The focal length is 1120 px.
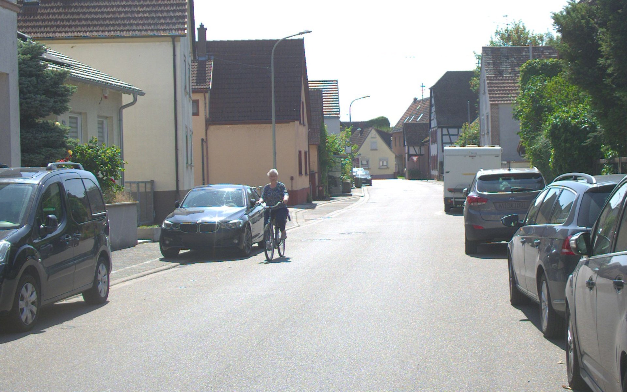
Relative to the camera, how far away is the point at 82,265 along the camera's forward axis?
1323cm

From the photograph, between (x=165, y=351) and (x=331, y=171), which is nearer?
(x=165, y=351)

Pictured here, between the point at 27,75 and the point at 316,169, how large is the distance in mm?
45282

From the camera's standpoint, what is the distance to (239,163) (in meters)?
58.8

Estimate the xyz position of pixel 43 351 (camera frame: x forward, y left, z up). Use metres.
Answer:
(10.52, 2.52, -1.49)

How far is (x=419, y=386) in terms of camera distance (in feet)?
27.0

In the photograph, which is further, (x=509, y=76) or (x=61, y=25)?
(x=509, y=76)

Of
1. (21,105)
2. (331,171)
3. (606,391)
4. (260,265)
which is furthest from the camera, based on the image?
(331,171)

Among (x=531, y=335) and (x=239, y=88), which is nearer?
(x=531, y=335)

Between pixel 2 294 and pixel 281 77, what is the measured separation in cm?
4950

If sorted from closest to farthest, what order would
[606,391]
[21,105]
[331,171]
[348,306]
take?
[606,391] → [348,306] → [21,105] → [331,171]

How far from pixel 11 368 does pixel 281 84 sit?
50.9 meters

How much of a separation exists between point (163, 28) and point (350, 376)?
31.9 metres

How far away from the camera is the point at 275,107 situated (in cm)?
5890

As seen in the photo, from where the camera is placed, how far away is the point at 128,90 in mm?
32488

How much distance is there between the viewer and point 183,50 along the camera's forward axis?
39196 mm

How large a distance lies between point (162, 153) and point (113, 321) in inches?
1057

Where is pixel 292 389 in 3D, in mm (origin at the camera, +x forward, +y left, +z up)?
(8014, 136, -1407)

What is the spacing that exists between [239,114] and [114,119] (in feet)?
85.0

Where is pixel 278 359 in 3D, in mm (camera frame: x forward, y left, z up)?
(9428, 281, -1401)

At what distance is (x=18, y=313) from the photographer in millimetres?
11466

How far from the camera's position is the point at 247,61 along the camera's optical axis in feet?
200

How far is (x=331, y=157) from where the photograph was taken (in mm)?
70813
